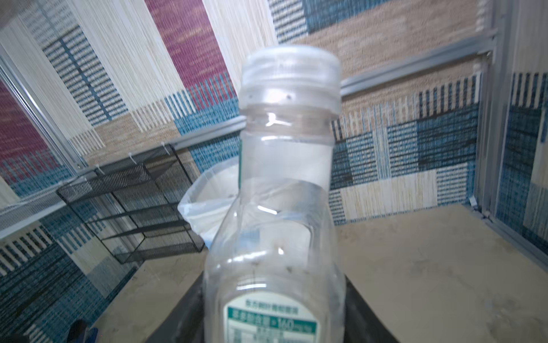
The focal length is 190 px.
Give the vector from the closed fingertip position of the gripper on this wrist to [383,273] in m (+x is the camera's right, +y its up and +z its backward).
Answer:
(0.255, -0.170, -0.342)

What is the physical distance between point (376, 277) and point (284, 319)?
0.474m

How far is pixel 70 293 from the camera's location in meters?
0.608

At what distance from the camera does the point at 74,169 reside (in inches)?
26.40

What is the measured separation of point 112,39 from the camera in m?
0.496

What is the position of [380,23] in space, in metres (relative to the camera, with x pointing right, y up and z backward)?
(0.235, 0.293, -0.414)

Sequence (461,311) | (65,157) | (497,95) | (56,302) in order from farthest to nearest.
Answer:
(65,157) → (56,302) → (497,95) → (461,311)

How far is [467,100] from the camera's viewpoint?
450 mm

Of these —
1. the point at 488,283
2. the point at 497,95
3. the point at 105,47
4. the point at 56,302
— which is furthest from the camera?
the point at 56,302

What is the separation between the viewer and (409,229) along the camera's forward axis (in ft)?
1.678

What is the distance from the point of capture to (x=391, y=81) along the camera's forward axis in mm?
458

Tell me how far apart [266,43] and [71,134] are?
2.294 ft

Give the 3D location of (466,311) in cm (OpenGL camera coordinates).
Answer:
(34.0, -23.2, -33.5)

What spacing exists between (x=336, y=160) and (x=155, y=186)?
614mm

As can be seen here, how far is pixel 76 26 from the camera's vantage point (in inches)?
19.48

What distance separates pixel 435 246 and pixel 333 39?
506 mm

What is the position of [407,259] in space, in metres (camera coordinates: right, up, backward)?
(0.316, -0.195, -0.446)

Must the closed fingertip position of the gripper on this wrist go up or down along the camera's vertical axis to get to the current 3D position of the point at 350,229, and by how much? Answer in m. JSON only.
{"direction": "down", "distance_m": 0.119}

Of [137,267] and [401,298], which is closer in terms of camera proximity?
[401,298]

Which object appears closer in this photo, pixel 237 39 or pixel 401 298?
pixel 401 298

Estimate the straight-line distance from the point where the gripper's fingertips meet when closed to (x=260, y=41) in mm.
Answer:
493

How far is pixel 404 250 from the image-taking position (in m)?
0.466

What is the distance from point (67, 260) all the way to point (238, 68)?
0.775 m

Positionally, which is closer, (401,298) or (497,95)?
(401,298)

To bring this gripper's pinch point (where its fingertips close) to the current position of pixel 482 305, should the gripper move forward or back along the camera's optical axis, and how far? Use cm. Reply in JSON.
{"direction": "forward", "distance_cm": 24.1}

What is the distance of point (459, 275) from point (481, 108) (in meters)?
0.351

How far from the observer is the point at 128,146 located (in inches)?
24.86
